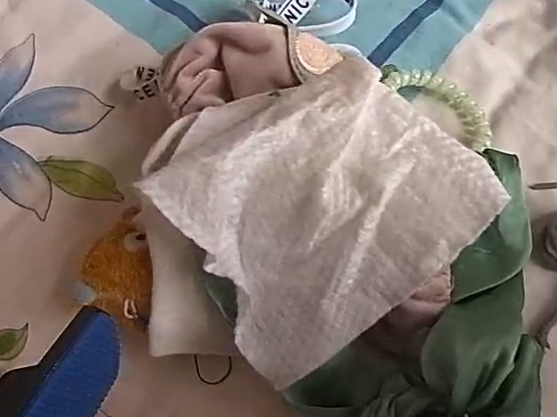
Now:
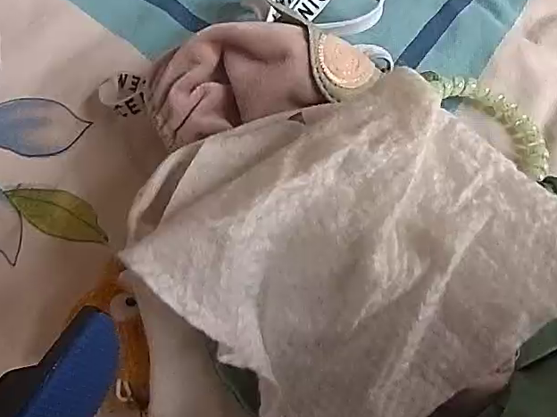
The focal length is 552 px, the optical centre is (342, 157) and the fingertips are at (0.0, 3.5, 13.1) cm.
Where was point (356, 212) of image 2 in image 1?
[311, 156]
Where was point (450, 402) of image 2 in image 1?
[388, 318]
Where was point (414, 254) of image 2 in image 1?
[355, 189]
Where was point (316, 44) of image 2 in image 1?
[294, 40]
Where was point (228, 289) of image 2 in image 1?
[214, 209]
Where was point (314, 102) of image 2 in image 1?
[291, 84]
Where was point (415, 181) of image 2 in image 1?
[357, 135]
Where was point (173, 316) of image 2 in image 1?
[171, 231]
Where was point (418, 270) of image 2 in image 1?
[358, 202]
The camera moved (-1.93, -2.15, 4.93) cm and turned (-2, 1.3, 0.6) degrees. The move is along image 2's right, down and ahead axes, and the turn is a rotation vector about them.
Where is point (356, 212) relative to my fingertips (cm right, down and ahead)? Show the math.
Same point in image 1: (311, 156)
Lens distortion: small
Without the rotation = (311, 156) rotated by (2, -1.3, -0.6) degrees = (298, 137)
Disparity in y = 137 − 212 = -75 px
Pixels from centre = 137 − 157 = -20 px
Depth = (focal length × move down − pixels from centre × move ahead) ÷ disparity = (552 × (-2.15) − (-20) × 4.93) ÷ (-75) = (-1186.8 − (-98.6)) ÷ (-75) = -1088.2 ÷ (-75) = 14.5 cm
Right of the camera = (x − centre x) × depth ÷ focal length = (356 − 342) × 14.5 ÷ 552 = 0.4 cm
Down from the camera = (y − centre y) × depth ÷ focal length = (212 − 157) × 14.5 ÷ 552 = 1.4 cm
From the fingertips = (right, down, depth) − fingertips = (0.4, 1.4, 14.5) − (0.0, 3.5, 13.1) = (0.4, -2.1, 1.4) cm
Between the fingers? no
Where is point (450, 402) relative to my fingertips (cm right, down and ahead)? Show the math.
Same point in image 1: (388, 318)
Lens distortion: too large to triangulate
Estimated depth ≈ 16.5 cm
Right of the camera ≈ 3.5 cm
Down from the camera ≈ 8.0 cm
From the fingertips = (right, down, depth) − fingertips = (3.5, 8.0, 16.5) − (0.0, 3.5, 13.1) = (3.5, 4.5, 3.4) cm
Between the fingers? no
